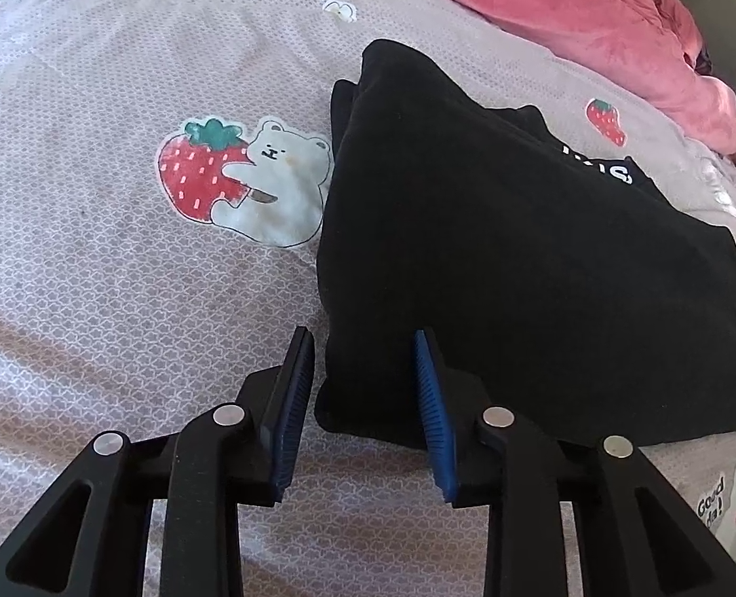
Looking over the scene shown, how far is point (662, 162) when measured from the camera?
38.1 cm

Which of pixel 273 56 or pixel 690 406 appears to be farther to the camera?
pixel 273 56

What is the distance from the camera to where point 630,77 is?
0.421 m

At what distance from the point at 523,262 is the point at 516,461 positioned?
0.396 feet

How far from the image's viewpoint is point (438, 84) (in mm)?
204

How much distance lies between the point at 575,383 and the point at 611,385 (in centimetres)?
2.7

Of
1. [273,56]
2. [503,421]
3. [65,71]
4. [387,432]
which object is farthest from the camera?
[273,56]

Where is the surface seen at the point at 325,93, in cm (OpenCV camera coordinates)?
(-2.8, -13.2, 23.6)

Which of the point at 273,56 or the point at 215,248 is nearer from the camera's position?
the point at 215,248

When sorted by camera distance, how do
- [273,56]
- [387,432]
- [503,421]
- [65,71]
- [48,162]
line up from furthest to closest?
[273,56]
[65,71]
[48,162]
[387,432]
[503,421]

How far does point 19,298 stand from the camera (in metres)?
0.115

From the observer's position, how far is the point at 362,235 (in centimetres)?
14.4

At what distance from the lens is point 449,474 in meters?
0.072

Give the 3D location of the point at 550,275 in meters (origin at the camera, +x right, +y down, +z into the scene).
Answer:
(0.085, -0.009, 0.176)

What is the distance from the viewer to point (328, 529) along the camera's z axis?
11.7 centimetres

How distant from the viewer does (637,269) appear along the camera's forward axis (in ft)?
0.695

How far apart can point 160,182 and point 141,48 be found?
130 mm

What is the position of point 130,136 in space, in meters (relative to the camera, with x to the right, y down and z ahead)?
(-0.125, -0.081, 0.172)

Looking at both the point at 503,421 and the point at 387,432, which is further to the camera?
the point at 387,432

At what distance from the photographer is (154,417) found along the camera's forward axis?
0.387ft

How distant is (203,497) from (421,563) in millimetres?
97

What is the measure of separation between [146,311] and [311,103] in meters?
0.166

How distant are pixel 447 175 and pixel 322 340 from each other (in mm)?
91
